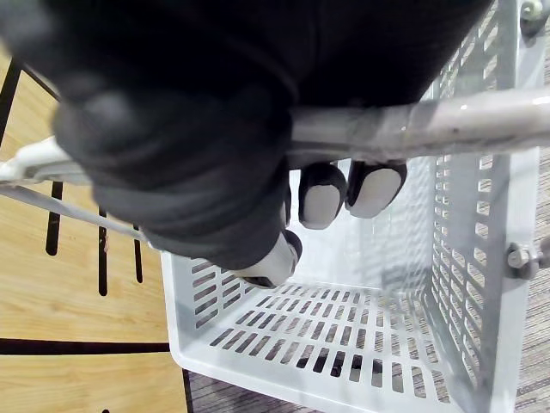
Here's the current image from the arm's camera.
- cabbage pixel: No cabbage in this image
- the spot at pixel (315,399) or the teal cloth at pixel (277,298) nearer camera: Not found
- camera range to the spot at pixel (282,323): 29.2 cm
